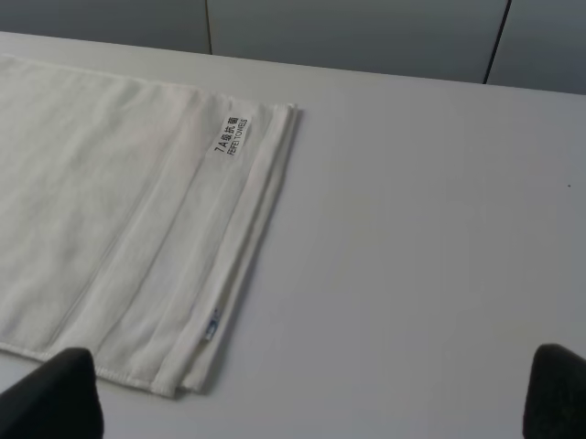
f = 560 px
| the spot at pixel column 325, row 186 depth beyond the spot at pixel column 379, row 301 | 3.1in |
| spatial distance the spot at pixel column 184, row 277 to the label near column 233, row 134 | 7.0in |
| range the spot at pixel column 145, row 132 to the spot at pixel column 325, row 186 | 7.5in |
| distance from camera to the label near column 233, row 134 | 22.1in |
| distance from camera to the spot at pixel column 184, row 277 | 17.6in |
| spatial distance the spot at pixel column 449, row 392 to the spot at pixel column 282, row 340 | 4.8in |
